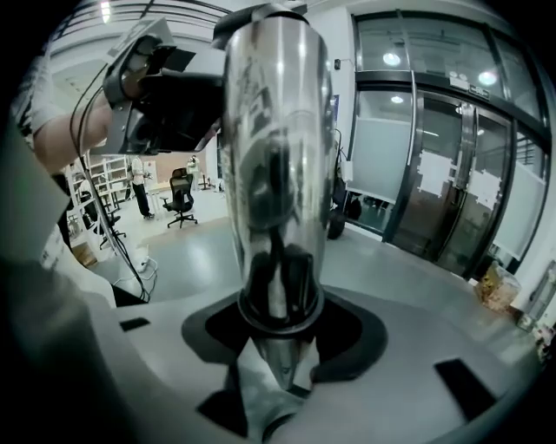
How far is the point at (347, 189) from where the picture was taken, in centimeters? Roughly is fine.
Maybe 225 centimeters.
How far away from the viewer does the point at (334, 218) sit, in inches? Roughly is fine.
Roughly 71 inches.
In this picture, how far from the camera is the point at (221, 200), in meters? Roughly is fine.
4.08 meters from the camera.
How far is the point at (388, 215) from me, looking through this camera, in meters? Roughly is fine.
Looks like 1.85 meters.
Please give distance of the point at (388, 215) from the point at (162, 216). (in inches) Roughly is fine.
~195 inches
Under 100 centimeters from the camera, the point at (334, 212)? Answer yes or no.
no
